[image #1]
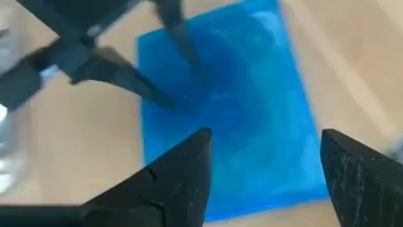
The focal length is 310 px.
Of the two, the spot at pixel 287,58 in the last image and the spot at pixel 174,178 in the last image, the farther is the spot at pixel 287,58 in the last image.
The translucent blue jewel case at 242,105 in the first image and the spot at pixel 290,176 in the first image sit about 6.8 cm from each other.
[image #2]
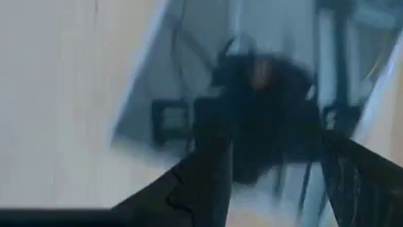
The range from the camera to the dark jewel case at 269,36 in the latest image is 16.1 cm.
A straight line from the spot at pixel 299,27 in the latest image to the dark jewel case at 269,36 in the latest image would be 1.7 cm long.
